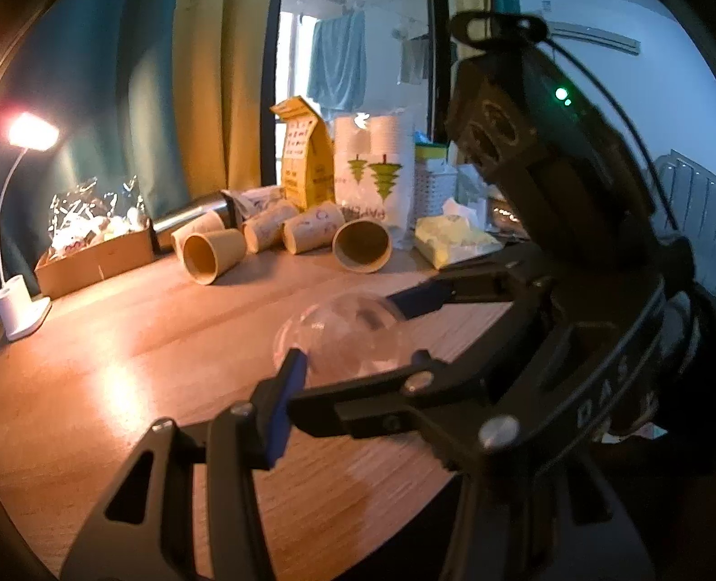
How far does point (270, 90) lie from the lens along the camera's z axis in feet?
1.81

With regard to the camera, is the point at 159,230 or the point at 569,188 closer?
the point at 569,188

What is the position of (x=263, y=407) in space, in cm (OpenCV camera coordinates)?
(-3.0, 3.7, 7.9)

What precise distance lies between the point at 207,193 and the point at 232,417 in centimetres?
56.3

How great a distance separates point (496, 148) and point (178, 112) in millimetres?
539

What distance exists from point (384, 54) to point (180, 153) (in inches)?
70.66

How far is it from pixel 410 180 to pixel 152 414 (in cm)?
44.8

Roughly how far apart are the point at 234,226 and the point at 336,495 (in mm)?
516

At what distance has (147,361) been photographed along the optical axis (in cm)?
20.2

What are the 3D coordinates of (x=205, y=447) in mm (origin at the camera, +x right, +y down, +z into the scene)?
(-44, 46, 63)

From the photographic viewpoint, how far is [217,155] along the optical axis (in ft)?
1.51

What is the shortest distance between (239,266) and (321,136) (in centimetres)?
27.8

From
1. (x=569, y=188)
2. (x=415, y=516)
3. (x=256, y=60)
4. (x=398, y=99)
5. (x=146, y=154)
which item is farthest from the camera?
(x=398, y=99)

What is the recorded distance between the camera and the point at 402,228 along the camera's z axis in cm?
44.3

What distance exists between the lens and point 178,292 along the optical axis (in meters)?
0.31

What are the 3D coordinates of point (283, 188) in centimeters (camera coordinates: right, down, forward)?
(-16.3, -22.4, 56.8)

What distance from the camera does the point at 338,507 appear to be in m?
0.12

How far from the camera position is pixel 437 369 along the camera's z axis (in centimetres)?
6.6

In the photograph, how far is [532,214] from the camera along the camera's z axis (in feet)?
0.34

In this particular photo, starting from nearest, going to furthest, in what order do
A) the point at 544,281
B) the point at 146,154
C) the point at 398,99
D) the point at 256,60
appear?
the point at 544,281 < the point at 146,154 < the point at 256,60 < the point at 398,99

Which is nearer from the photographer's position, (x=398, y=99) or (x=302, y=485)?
(x=302, y=485)

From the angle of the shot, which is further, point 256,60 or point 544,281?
point 256,60

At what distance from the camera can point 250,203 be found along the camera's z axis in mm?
507
